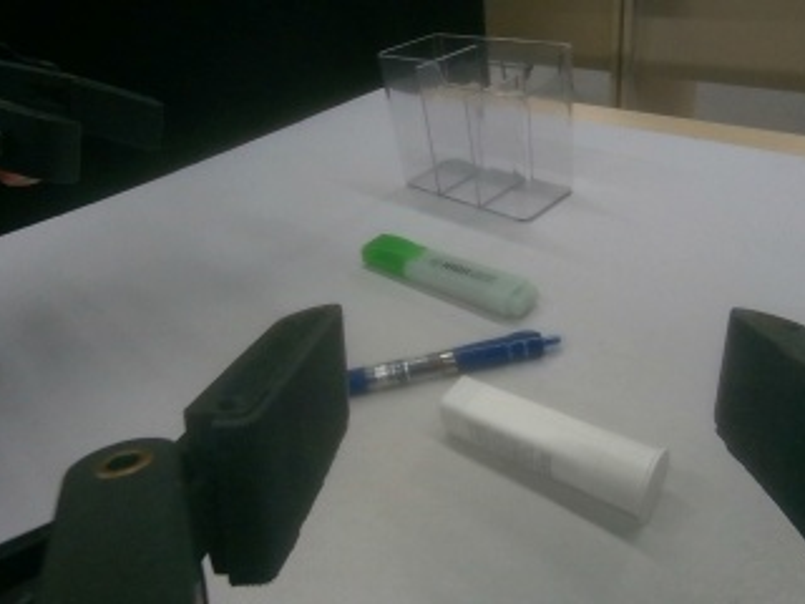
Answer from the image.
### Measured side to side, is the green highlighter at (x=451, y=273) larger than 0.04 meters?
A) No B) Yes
A

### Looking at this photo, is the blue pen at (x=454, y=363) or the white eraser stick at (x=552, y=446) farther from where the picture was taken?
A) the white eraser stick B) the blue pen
B

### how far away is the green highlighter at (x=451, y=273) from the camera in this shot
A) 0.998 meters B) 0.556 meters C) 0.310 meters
C

